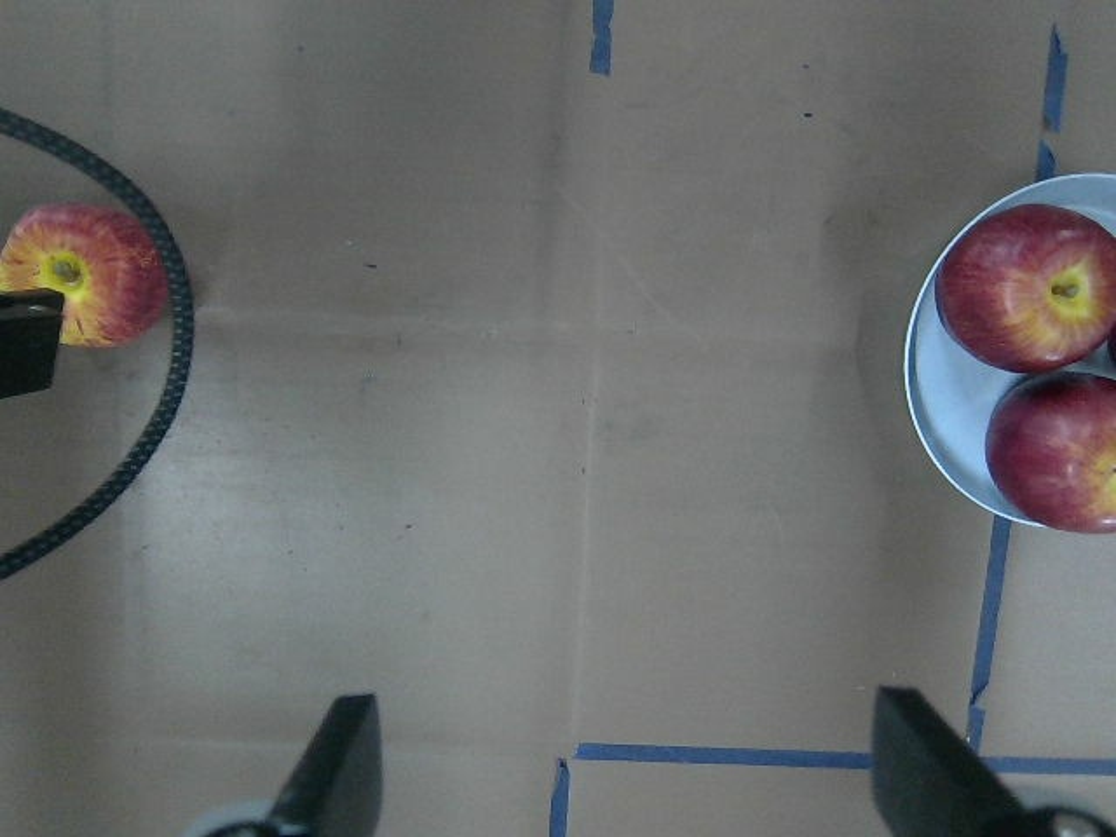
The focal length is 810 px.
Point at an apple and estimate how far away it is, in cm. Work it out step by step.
Pixel: (95, 253)
Edge pixels: (83, 204), (83, 344)
Size in the image = 344 − 204 = 140 px
Actual size ≈ 6.3 cm
Depth = focal length × actual size / size in the image = 810 × 6.3 / 140 = 36.5 cm
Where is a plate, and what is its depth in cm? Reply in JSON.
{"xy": [954, 391], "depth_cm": 43.0}
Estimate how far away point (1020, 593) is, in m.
0.45
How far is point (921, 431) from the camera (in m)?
0.42
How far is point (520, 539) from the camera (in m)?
0.45
